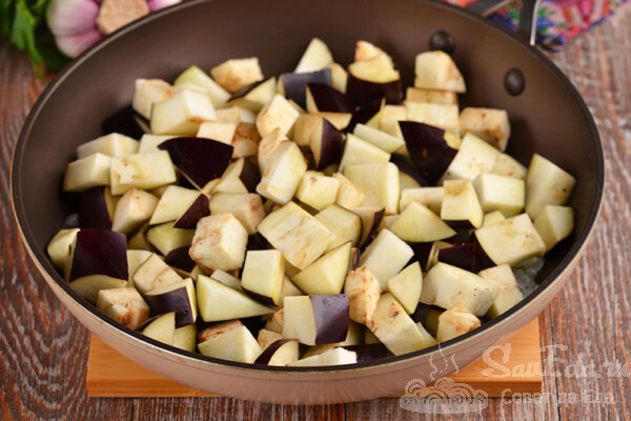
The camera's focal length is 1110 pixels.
With the gripper opened to 3.4 cm, will the eggplant cube at (296, 235) fit between the fingers?
Options: No | Yes
Yes
So how long's the wooden cutting board at (159, 385)?
Options: 20 cm | 43 cm | 9 cm | 4 cm
20 cm
What would you say the width of the purple eggplant skin at (199, 158) is?
Options: 2 cm | 1 cm
2 cm
How distant is the wooden cutting board at (159, 385) from the eggplant cube at (296, 235)?
Options: 17 cm | 9 cm
9 cm
